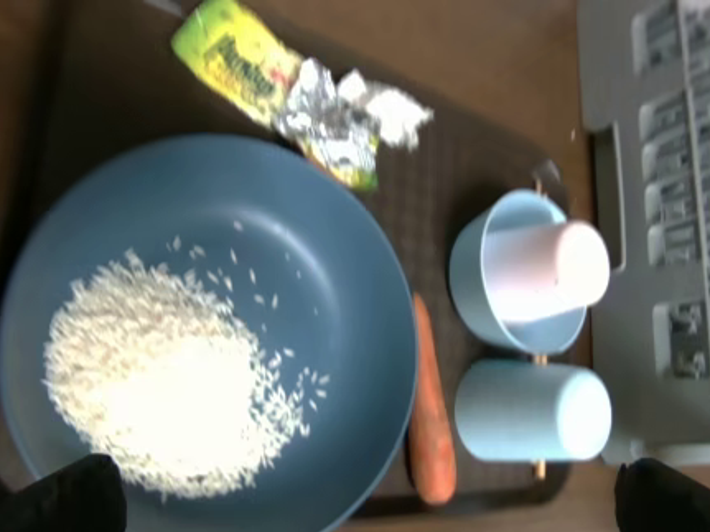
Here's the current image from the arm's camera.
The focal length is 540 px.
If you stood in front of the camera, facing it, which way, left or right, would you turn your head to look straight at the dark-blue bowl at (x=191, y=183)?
right
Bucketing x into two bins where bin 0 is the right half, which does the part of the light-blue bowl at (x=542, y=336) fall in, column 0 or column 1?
column 0
